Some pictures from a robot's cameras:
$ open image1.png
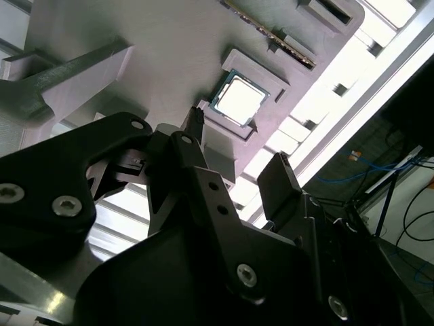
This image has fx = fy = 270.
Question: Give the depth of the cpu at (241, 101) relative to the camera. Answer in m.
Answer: Roughly 0.221 m from the viewpoint.

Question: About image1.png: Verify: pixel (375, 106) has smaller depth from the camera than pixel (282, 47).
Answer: no

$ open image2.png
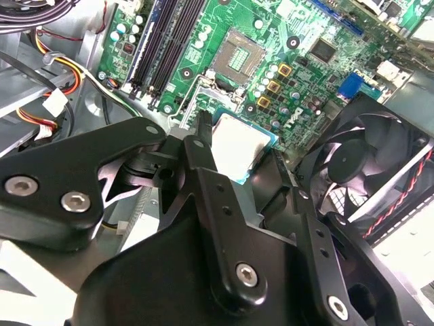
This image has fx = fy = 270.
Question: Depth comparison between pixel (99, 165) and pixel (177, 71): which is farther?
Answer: Pixel (177, 71) is further away.

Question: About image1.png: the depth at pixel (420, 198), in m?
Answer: 1.200 m or so.

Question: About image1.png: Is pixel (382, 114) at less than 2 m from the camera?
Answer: yes

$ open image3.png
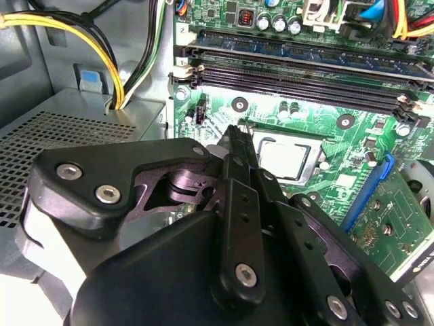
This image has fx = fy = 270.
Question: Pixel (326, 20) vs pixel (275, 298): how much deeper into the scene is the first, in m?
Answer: Close to 0.066 m.

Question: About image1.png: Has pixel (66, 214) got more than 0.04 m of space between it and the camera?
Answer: yes

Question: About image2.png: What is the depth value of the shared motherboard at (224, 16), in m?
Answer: About 0.242 m.

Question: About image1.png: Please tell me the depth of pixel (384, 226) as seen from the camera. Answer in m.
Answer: 1.300 m or so.

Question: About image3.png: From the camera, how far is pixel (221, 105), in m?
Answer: Looks like 0.198 m.

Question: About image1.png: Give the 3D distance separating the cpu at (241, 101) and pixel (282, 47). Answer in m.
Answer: I'd say 0.052 m.

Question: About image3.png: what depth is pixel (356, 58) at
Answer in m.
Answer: Around 0.148 m.

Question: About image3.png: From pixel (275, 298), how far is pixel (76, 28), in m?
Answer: approx 0.146 m

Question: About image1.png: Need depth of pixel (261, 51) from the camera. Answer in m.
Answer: Around 0.213 m.

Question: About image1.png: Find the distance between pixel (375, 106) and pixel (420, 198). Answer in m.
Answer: Roughly 1.255 m.

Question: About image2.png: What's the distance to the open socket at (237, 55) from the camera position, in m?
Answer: Maybe 0.258 m.

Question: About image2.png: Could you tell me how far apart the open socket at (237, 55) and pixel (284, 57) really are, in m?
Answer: 0.045 m

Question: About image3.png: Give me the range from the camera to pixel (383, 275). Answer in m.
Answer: About 0.090 m from the camera.

